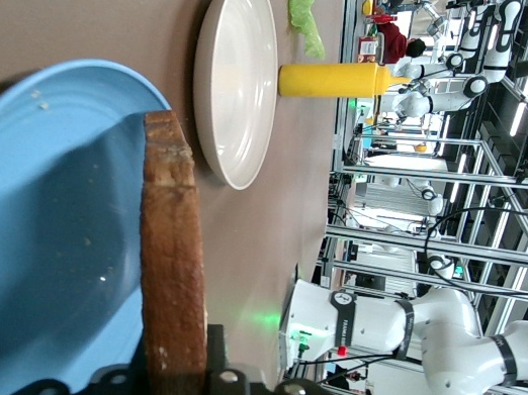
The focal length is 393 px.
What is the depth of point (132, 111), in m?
0.224
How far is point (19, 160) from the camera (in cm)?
16.4
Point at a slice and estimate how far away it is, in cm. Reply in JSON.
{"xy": [173, 257], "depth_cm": 11.7}
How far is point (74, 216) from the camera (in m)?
0.202
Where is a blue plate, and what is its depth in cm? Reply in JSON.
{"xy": [3, 257], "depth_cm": 16.4}
